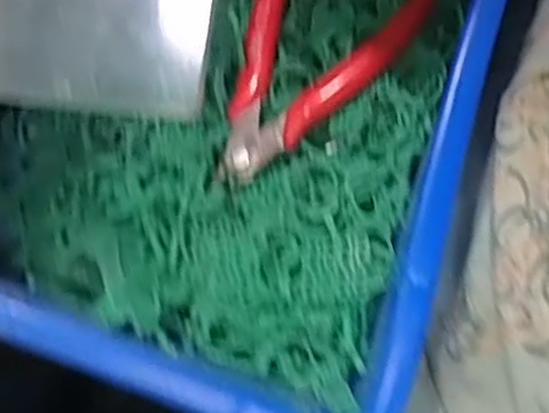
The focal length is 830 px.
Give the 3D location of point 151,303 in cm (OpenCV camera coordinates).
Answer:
(-4.8, 3.8, 33.1)

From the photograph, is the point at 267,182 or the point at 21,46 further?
the point at 267,182

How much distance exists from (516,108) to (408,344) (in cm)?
10.4

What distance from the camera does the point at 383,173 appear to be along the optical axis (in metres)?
0.336

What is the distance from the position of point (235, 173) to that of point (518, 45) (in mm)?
137

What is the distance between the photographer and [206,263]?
34.5 centimetres

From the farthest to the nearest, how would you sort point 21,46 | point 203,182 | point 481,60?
point 203,182 → point 481,60 → point 21,46

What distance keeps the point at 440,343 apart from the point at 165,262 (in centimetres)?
11.6

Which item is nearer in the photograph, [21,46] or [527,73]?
[21,46]

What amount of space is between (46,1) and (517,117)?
188 mm

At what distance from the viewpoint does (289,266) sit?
1.085 ft

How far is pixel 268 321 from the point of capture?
0.334 m

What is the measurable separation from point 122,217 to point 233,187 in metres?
0.047

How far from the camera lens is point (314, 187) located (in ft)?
1.133

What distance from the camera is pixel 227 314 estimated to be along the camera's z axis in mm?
338

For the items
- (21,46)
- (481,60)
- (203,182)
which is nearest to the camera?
(21,46)

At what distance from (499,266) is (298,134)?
0.318 ft

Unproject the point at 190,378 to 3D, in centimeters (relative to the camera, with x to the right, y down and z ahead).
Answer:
(-3.1, 6.3, 31.2)

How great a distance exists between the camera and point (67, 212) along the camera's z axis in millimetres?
348

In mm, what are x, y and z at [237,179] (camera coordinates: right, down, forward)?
(-15, -11, 345)

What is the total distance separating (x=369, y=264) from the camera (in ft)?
1.069

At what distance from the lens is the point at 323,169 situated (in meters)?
0.341

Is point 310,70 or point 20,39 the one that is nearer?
point 20,39
